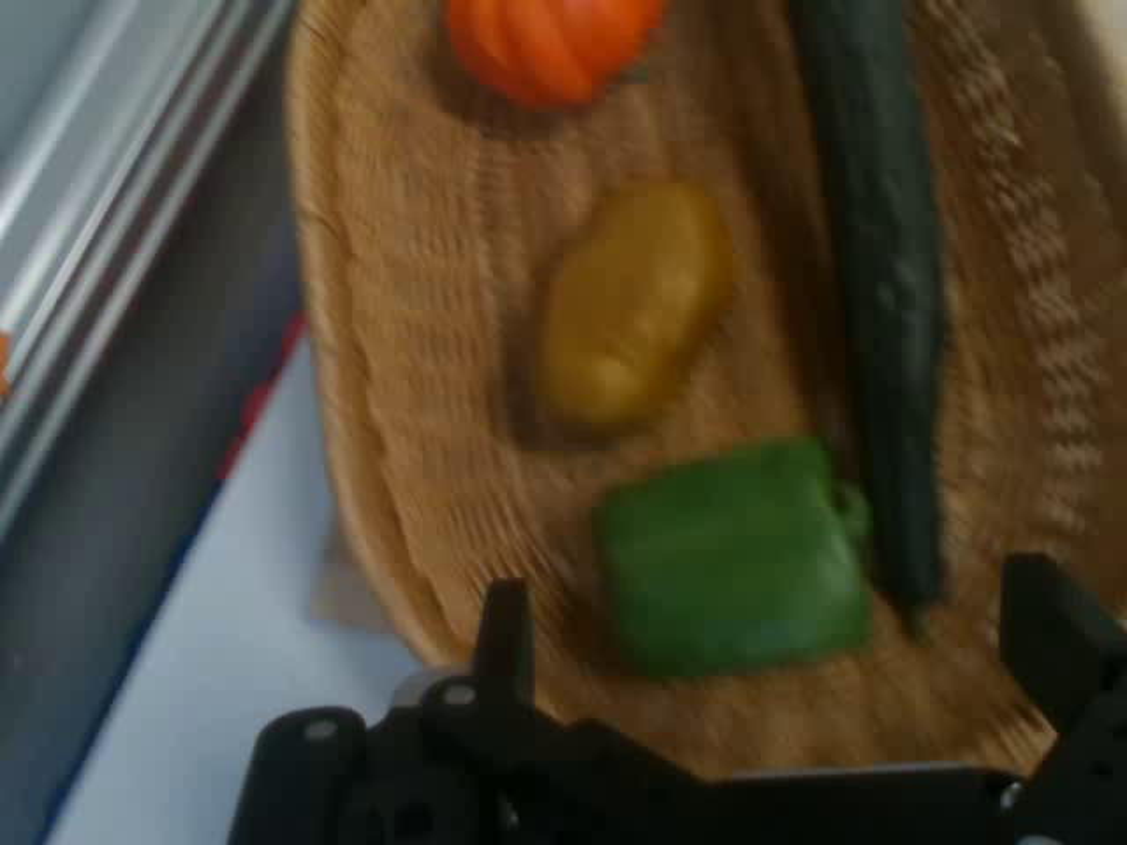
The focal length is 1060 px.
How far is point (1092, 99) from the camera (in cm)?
33.1
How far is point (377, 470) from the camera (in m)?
0.334
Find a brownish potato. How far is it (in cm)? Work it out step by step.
Pixel: (633, 308)
Edges: (565, 423), (698, 187)
Size in pixels = √((698 - 565)² + (423 - 187)²) = 271 px
Actual size ≈ 8.8 cm
Distance = focal length × actual size / size in pixels = 1060 × 8.8 / 271 = 34.4 cm
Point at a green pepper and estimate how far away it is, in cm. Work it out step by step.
Pixel: (740, 555)
Edges: (605, 583), (866, 537)
Size in pixels = √((866 - 605)² + (583 - 537)²) = 265 px
Actual size ≈ 8.0 cm
Distance = focal length × actual size / size in pixels = 1060 × 8.0 / 265 = 32.0 cm
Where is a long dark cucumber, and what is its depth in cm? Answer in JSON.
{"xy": [881, 264], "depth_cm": 33.0}
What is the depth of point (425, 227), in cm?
38.2
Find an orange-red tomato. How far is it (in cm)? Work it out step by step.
Pixel: (550, 43)
Edges: (455, 54), (641, 54)
Size in pixels = 641 - 455 = 186 px
Actual size ≈ 6.6 cm
Distance = focal length × actual size / size in pixels = 1060 × 6.6 / 186 = 37.6 cm
